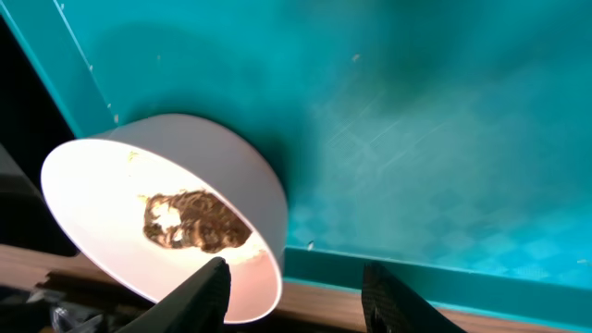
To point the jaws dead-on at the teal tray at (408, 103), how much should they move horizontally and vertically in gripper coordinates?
It's 4.3 centimetres right and 4.4 centimetres up.
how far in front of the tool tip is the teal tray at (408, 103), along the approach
Approximately 4.1 centimetres.
